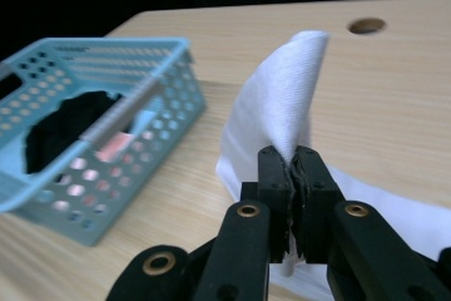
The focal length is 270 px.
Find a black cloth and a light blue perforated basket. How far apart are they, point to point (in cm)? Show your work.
Black cloth: at (58, 129), depth: about 32.1 cm
Light blue perforated basket: at (73, 197), depth: about 20.6 cm
Offset across the image: about 11.5 cm
Depth offset = 32.1 - 20.6 = 11.5 cm
Total distance = sqrt(offset across the image^2 + depth offset^2) = sqrt(11.5^2 + 11.5^2) = 16.3 cm
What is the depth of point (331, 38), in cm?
37.3
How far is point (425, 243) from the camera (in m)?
0.17
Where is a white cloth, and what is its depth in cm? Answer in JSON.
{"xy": [429, 225], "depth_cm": 18.1}
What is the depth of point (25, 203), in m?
0.18
